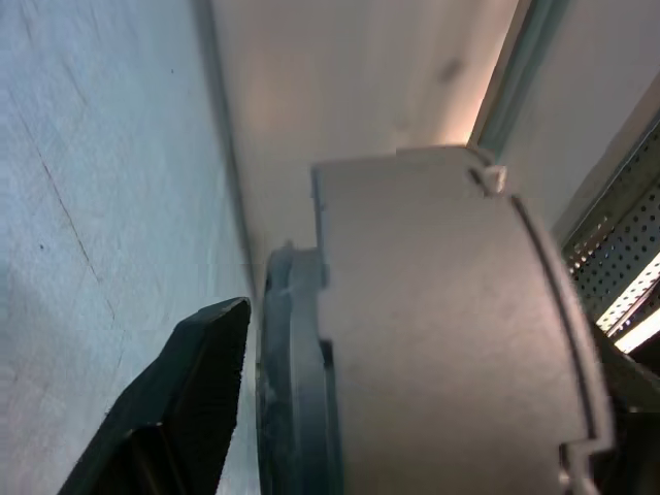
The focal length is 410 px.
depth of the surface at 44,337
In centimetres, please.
14.5
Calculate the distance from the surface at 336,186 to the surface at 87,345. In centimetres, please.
15.7
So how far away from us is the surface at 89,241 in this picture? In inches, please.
7.2
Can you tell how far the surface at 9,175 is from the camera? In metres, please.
0.129
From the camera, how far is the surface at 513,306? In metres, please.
0.064
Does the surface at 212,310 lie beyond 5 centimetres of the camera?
Yes.
